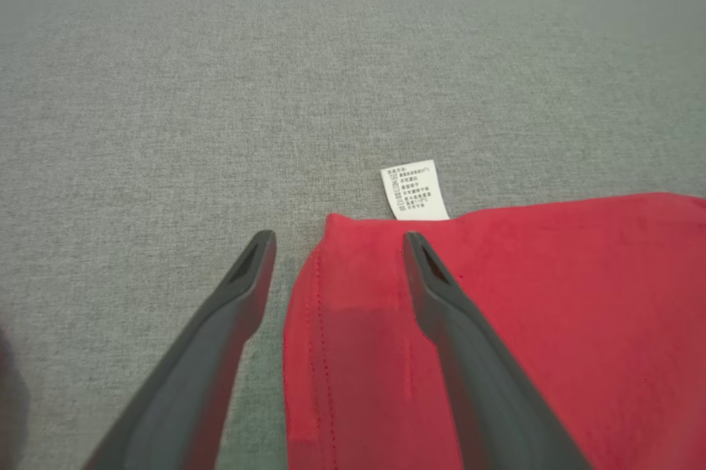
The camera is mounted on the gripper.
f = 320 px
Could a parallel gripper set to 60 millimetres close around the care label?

yes

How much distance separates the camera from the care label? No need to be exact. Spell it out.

one hundred forty-eight millimetres

